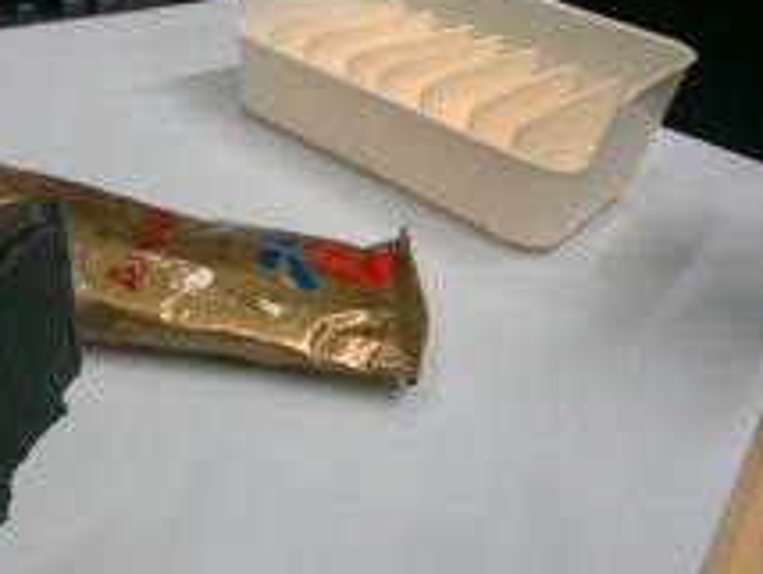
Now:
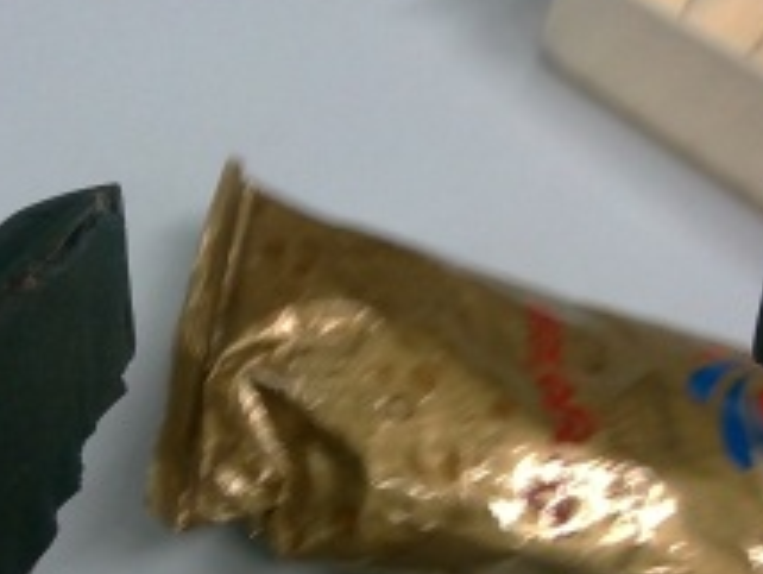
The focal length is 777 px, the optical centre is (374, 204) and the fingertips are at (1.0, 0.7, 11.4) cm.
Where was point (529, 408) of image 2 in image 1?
[124, 237]
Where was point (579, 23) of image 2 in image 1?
[254, 80]
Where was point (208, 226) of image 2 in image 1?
out of view
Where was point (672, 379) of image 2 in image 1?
[239, 235]
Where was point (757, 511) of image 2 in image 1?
[271, 285]
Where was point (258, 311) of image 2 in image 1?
out of view
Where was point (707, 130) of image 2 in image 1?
[336, 132]
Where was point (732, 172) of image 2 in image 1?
[357, 159]
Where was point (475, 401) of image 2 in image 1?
[89, 234]
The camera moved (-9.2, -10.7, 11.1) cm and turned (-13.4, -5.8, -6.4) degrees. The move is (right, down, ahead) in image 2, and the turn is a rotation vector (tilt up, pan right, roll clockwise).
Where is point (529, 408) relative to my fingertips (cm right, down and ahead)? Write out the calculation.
Match in image 1: (124, 237)
Lens distortion: small
Corrected for the turn = (124, 237) rotated by (13.4, 5.8, 6.4) degrees = (212, 31)
Parallax in y = 31 − 408 = -377 px
Pixels from centre = 31 − 204 = -173 px
Depth = (focal length × move down − pixels from centre × move ahead) ÷ parallax = (777 × (-10.7) − (-173) × 11.1) ÷ (-377) = (-8313.9 − (-1920.3)) ÷ (-377) = -6393.6 ÷ (-377) = 17.0 cm
Right of the camera = (x − centre x) × depth ÷ focal length = (529 − 374) × 17.0 ÷ 777 = 3.4 cm
Down from the camera = (y − centre y) × depth ÷ focal length = (408 − 204) × 17.0 ÷ 777 = 4.5 cm
From the fingertips = (right, down, depth) − fingertips = (3.4, 4.5, 17.0) − (1.0, 0.7, 11.4) = (2.4, 3.8, 5.6) cm
Between the fingers? no
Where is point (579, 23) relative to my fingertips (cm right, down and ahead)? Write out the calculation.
Match in image 1: (254, 80)
Lens distortion: small
Corrected for the turn = (254, 80) rotated by (13.4, 5.8, 6.4) degrees = (354, -124)
Parallax in x = 354 − 579 = -225 px
Pixels from centre = 354 − 374 = -20 px
Depth = (focal length × move right − pixels from centre × move ahead) ÷ parallax = (777 × (-9.2) − (-20) × 11.1) ÷ (-225) = (-7148.4 − (-222)) ÷ (-225) = -6926.4 ÷ (-225) = 30.8 cm
Right of the camera = (x − centre x) × depth ÷ focal length = (579 − 374) × 30.8 ÷ 777 = 8.1 cm
Down from the camera = (y − centre y) × depth ÷ focal length = (23 − 204) × 30.8 ÷ 777 = -7.2 cm
From the fingertips = (right, down, depth) − fingertips = (8.1, -7.2, 30.8) − (1.0, 0.7, 11.4) = (7.1, -7.9, 19.4) cm
Between the fingers? no
